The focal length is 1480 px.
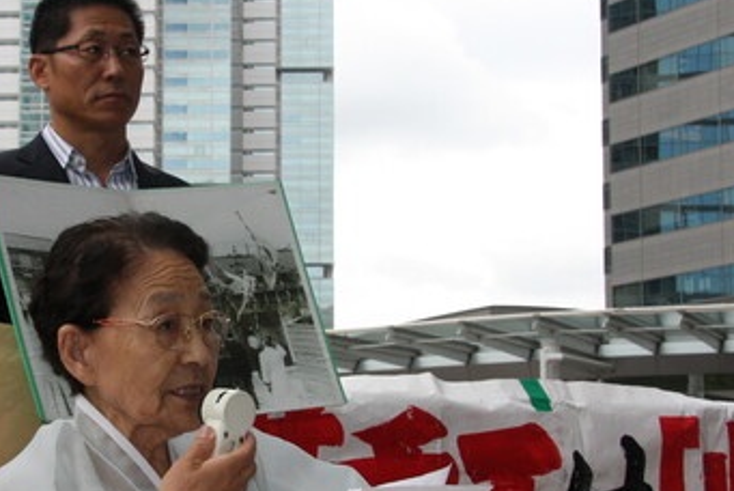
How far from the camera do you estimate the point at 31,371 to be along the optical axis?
2158mm

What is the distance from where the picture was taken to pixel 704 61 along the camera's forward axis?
5683 centimetres

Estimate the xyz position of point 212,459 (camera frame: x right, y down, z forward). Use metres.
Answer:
(-0.19, 0.26, 1.79)

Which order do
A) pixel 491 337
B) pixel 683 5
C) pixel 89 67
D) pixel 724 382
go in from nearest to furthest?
pixel 89 67 → pixel 491 337 → pixel 724 382 → pixel 683 5

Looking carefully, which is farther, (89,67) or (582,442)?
(582,442)

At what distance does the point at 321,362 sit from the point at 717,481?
2.41 meters

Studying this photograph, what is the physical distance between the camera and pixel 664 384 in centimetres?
3148

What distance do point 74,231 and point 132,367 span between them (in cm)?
25

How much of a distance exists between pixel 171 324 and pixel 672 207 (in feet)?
187

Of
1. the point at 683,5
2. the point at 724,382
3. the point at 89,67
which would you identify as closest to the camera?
the point at 89,67

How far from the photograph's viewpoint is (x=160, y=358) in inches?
83.7

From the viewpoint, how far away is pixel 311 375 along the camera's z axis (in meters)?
2.45

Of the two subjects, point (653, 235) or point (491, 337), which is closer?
point (491, 337)

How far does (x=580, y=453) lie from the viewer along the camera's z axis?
4.36 meters

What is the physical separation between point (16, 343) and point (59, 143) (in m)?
0.51

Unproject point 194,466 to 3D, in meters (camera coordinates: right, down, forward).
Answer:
(-0.21, 0.27, 1.79)

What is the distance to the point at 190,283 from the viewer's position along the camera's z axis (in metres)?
2.18

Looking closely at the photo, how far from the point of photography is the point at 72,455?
2039mm

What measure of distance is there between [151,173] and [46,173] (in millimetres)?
237

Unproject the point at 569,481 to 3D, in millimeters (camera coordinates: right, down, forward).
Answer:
(586, 686, 4337)

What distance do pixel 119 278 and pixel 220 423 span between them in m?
0.40

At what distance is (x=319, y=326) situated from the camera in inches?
98.5

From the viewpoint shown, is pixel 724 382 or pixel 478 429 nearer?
pixel 478 429
